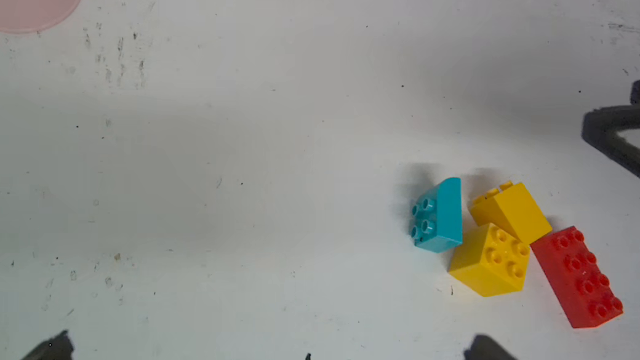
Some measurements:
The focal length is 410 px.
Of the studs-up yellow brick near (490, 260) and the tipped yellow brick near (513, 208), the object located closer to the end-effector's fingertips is the studs-up yellow brick.
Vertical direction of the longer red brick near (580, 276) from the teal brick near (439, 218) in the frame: down
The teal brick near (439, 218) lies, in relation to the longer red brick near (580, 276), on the left side of it in the image.
